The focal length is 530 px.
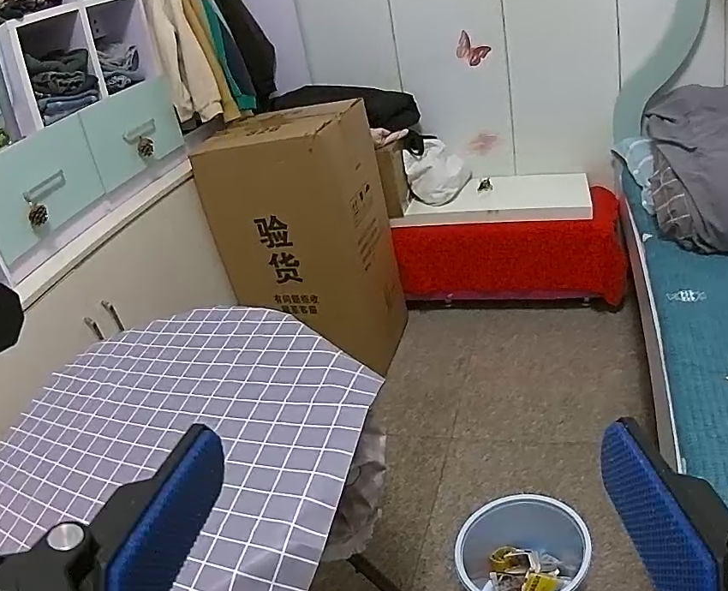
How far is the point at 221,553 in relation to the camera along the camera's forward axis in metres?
0.473

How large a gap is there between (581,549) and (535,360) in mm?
851

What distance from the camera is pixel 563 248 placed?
1.627 metres

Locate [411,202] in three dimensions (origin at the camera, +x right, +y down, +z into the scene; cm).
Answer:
(16.8, -33.3, 186.5)

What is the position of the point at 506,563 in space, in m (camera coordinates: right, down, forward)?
(0.285, 0.560, 0.970)

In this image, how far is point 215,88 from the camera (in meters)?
1.524

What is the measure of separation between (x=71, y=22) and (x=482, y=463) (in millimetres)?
1656

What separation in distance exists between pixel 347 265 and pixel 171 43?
87.2cm

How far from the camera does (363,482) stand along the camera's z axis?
25.47 inches

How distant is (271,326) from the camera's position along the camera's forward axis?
79.9cm

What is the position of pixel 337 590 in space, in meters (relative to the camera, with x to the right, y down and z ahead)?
(-0.074, 0.692, 1.103)

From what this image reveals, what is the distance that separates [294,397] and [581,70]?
1565 millimetres

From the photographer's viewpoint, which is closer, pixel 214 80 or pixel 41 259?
pixel 41 259

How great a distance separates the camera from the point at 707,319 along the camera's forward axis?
0.967m

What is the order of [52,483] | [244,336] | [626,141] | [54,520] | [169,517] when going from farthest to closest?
[626,141]
[244,336]
[52,483]
[54,520]
[169,517]

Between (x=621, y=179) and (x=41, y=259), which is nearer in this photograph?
(x=41, y=259)

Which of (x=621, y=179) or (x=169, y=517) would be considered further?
(x=621, y=179)

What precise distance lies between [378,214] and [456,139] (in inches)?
20.69

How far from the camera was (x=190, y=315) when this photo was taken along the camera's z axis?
2.884ft

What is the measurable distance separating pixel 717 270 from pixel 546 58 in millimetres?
968

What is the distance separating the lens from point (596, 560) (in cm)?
100.3

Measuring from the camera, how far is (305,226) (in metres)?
1.453

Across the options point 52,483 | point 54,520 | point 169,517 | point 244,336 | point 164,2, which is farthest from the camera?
point 164,2
